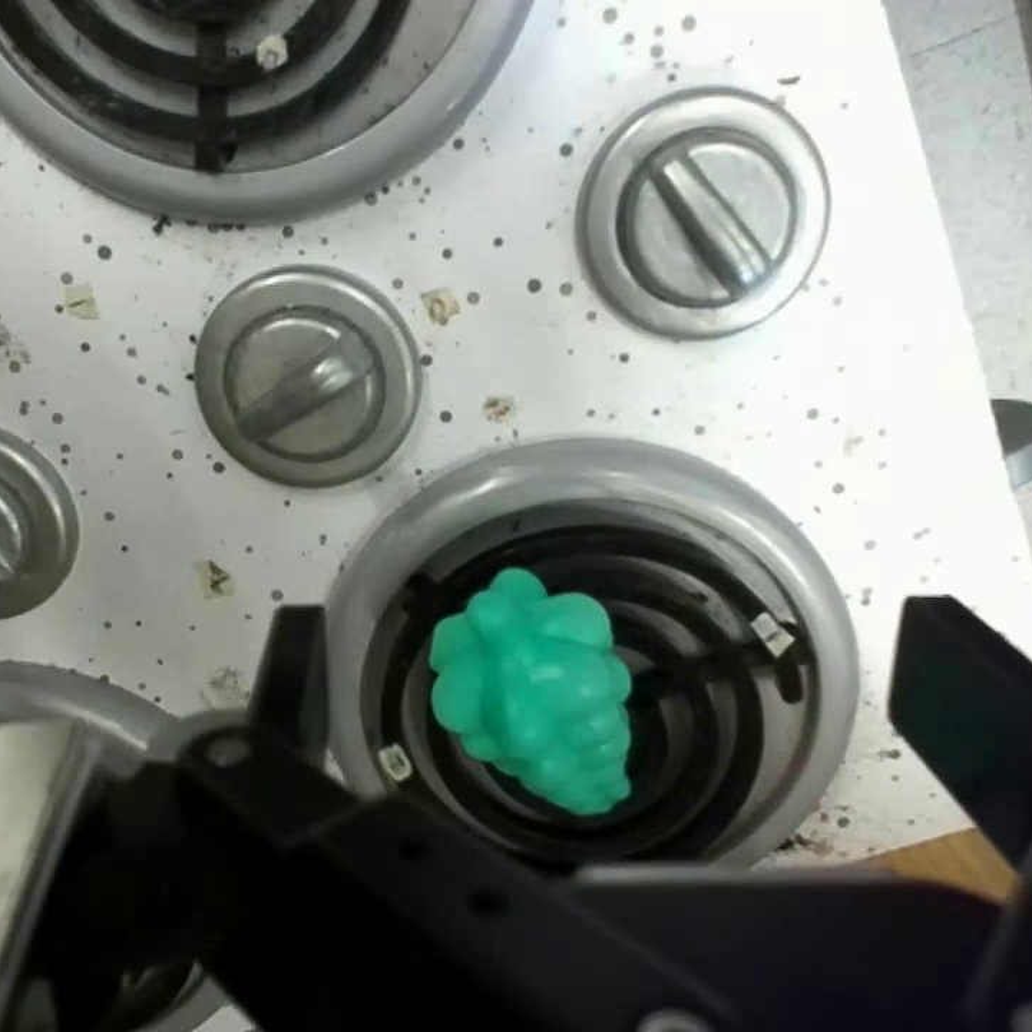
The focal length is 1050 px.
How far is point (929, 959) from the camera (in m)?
0.09
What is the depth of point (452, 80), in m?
0.22
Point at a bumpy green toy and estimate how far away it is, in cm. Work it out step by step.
Pixel: (531, 685)
Endpoints: (440, 622), (629, 736)
Size in the image = sqrt((629 - 440)^2 + (736 - 622)^2) = 221 px
Actual size ≈ 4.5 cm
Depth = focal length * actual size / size in the image = 1050 * 4.5 / 221 = 21.4 cm
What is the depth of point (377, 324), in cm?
23.7
